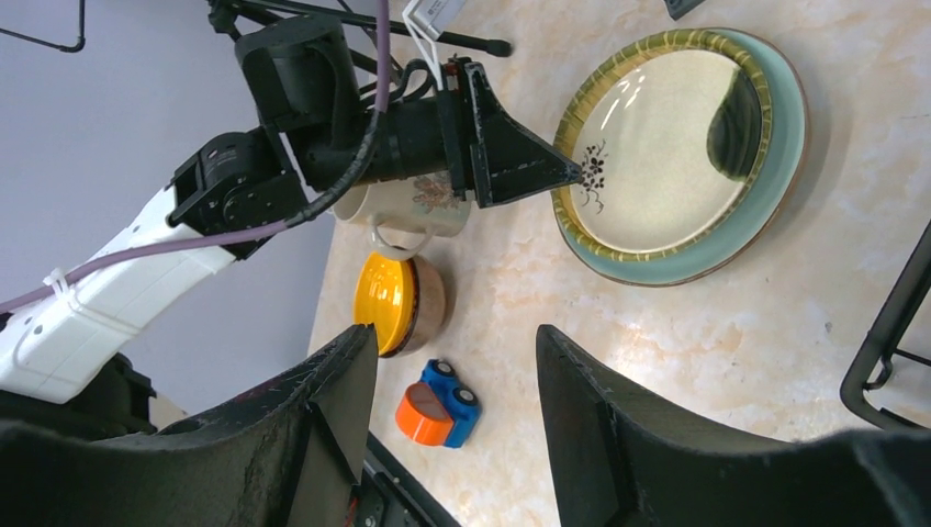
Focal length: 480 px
Operator: If a vertical line through the gripper splits the frame and I delete the piece lacking the beige mug, is it the left or right piece that gets deleted?
Robot: Right
Operator: Where would the cream plate located at (668, 145) land, bottom or top, once the image is given a quarter-turn clockwise?
Robot: Bottom
Operator: For someone facing the lens head-on, which arm, left or right, would have to reach across their body to touch the cream plate located at (668, 145)?
Robot: Right
